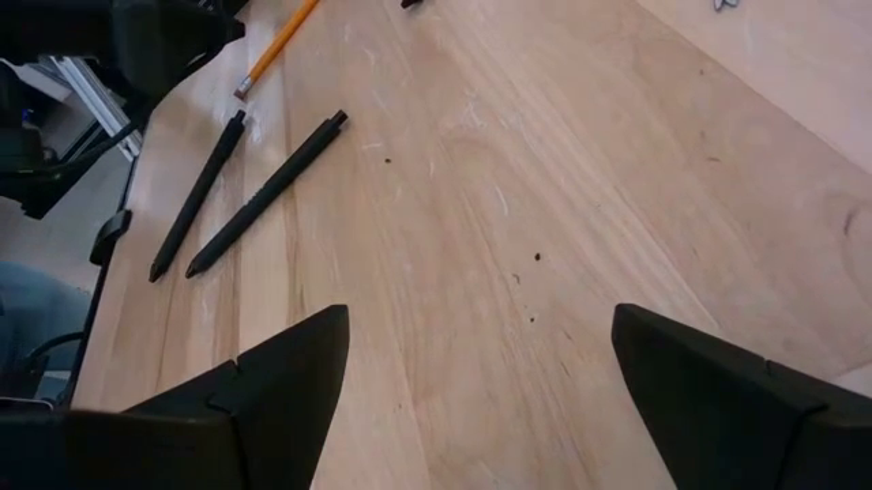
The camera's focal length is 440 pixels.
Prompt: Depth estimate for the pencil near (252, 76), please. Use a full sentence.
Response: The pencil near (252, 76) lies at roughly 14.6 inches from the camera.

Prompt: Before approaching the pencil near (252, 76), how far must I move horizontally and vertically to be lined up? Use a full sentence.
Response: The in-plane displacement between the gripper axis and the pencil near (252, 76) amounts to 6.6 inches left and 2.4 inches up.

